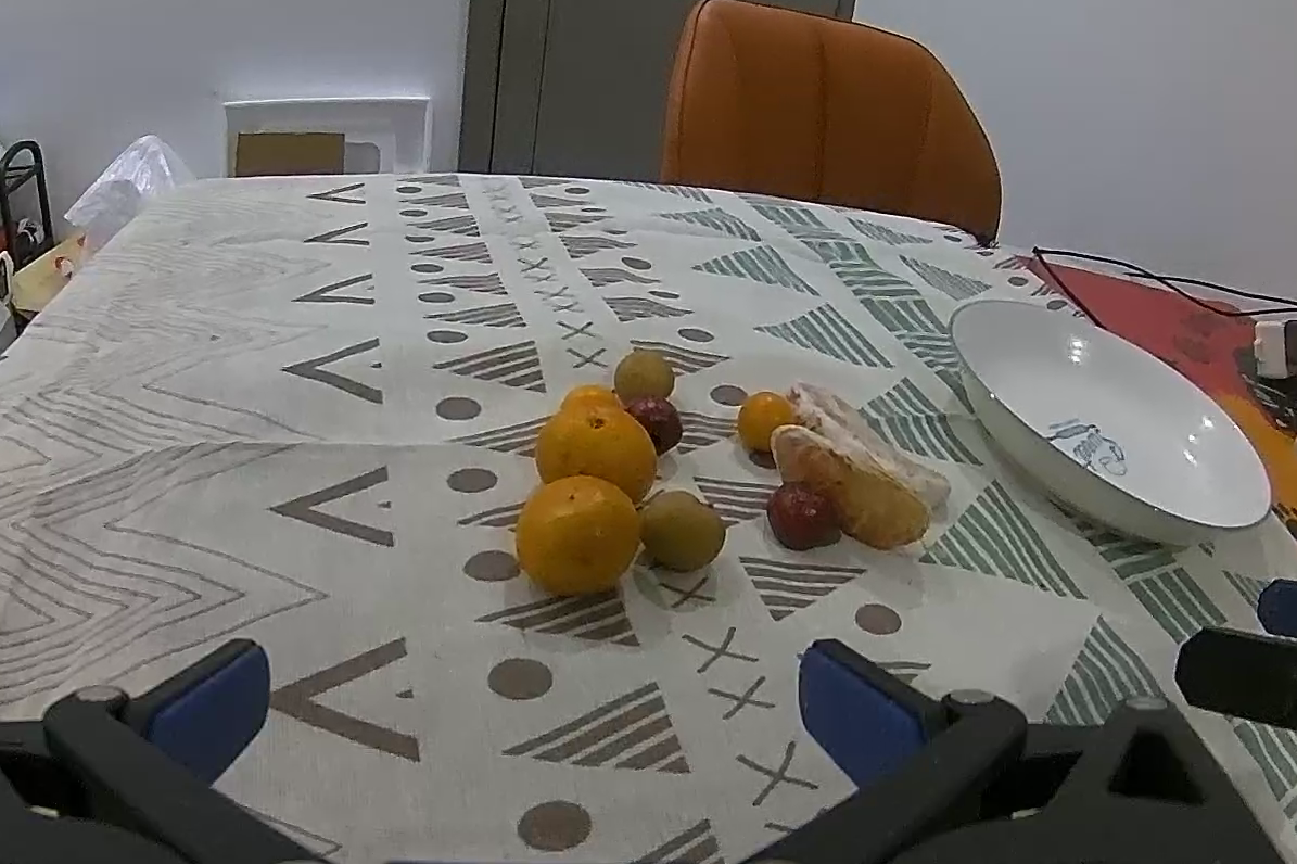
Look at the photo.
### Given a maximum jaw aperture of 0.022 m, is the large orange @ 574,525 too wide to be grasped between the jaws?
yes

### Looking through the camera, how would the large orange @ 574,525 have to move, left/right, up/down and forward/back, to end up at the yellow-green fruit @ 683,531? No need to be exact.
right by 0.04 m / down by 0.00 m / forward by 0.02 m

